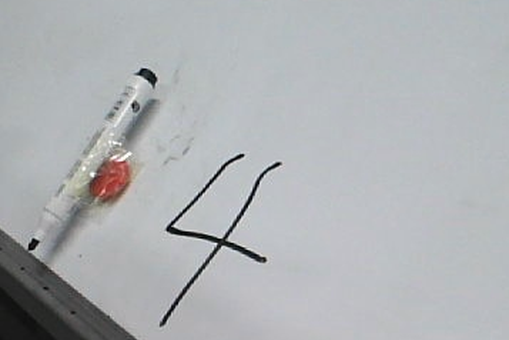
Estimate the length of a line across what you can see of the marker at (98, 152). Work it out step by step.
True size ~ 12.7 cm
Edges: (38, 244), (152, 71)
Apparent size = sqrt((152 - 38)**2 + (244 - 71)**2) = 207 px
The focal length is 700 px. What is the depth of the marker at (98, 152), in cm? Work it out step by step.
Distance from the camera = focal length * true size / apparent size = 700 * 12.7 / 207 = 42.9 cm
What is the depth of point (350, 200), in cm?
32.2
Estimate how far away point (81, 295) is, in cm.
39.9
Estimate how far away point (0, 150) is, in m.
0.53
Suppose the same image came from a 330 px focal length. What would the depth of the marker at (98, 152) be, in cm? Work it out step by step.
Distance from the camera = focal length * true size / apparent size = 330 * 12.7 / 207 = 20.2 cm
